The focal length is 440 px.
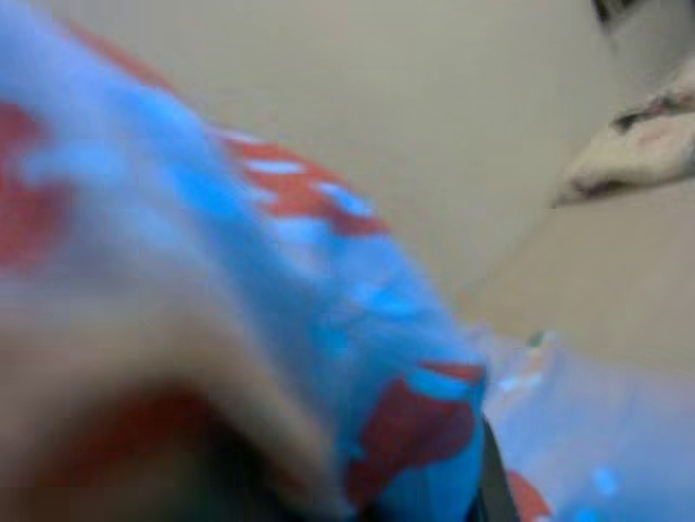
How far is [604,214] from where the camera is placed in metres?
0.868

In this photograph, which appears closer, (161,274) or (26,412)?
(161,274)

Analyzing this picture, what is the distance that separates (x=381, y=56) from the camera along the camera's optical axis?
2.754 feet

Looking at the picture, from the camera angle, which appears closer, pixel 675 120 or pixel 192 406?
pixel 192 406

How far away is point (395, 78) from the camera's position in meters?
0.847

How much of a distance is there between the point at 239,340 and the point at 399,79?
0.870 m

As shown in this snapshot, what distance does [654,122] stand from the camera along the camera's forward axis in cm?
91.2

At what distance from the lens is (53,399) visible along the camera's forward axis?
0.281ft

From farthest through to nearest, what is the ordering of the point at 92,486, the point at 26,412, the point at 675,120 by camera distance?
the point at 675,120, the point at 26,412, the point at 92,486

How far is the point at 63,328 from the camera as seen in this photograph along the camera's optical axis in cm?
8.9

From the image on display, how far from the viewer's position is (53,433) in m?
0.061

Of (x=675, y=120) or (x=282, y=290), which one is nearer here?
(x=282, y=290)

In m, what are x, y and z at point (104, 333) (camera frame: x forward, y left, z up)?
(0.085, 0.047, -0.014)

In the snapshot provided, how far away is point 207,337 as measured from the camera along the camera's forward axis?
0.064 meters

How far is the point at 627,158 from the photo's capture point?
88.7 cm

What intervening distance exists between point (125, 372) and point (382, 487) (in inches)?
1.70

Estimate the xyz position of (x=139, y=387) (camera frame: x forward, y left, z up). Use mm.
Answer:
(62, 30, -18)

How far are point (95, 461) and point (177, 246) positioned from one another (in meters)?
0.032

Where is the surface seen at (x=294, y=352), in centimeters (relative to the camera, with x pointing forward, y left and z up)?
(6.6, 0.8, -1.4)

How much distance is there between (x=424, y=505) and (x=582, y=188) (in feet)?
3.355

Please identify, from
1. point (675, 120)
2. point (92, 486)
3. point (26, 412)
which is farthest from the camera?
point (675, 120)
